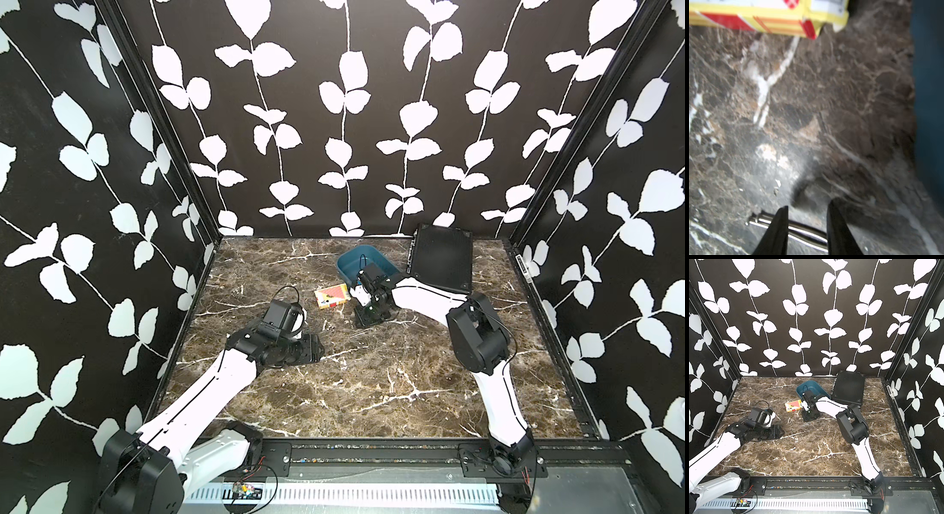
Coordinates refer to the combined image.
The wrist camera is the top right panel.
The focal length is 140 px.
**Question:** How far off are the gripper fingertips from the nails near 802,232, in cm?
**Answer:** 2.3 centimeters, roughly.

